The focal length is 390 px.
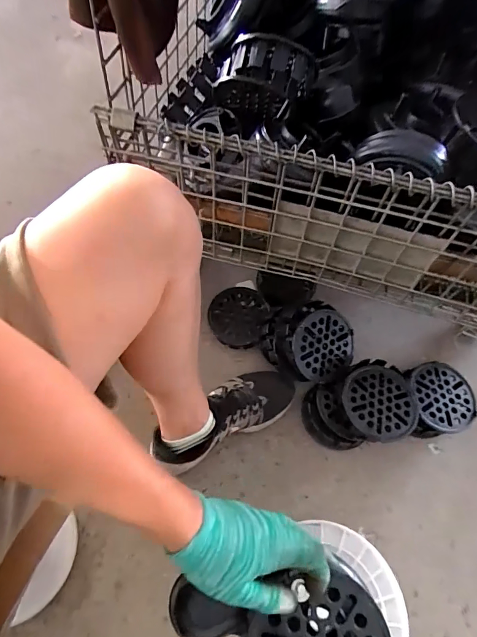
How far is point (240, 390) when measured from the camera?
71.0 cm

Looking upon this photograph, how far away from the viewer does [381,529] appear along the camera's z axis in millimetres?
688

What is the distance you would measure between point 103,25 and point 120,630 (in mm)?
870

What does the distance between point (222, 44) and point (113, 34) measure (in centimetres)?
28.7

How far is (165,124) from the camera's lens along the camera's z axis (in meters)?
0.500

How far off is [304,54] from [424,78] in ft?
0.913

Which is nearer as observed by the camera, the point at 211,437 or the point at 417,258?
the point at 417,258

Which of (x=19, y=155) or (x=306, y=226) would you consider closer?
(x=306, y=226)

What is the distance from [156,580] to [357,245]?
2.103ft

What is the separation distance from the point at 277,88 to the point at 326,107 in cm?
7.9

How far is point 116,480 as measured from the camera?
0.305 metres

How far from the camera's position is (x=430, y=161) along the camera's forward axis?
0.510 m

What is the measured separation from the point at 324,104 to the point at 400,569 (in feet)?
2.527

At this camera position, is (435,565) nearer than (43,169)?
Yes

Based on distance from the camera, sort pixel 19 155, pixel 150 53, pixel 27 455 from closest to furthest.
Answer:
1. pixel 27 455
2. pixel 150 53
3. pixel 19 155

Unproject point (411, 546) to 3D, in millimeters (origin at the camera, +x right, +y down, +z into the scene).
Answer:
(303, 398, 674)

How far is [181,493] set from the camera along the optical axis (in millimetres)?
349

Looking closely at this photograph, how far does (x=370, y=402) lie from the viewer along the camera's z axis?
67.2 centimetres

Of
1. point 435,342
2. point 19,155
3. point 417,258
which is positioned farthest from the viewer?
point 19,155

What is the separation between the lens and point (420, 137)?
502mm

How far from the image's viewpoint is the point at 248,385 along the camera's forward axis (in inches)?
28.49

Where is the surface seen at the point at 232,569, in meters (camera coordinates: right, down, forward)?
(-0.005, 0.224, 0.345)

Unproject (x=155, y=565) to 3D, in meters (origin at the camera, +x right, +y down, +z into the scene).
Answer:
(-0.141, 0.419, 0.654)
